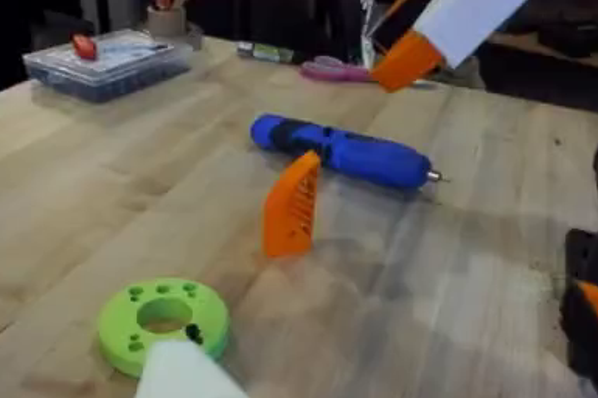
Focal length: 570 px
Does the blue screwdriver at [382, 162] stretch wider than 1.7 cm?
1) No 2) Yes
2
The blue screwdriver at [382, 162]: how long?
1) 21.9 cm 2) 46.1 cm 3) 97.0 cm
1
In this picture, how far from the camera is the blue screwdriver at [382, 162]?
1) 58.5 cm 2) 38.5 cm
1
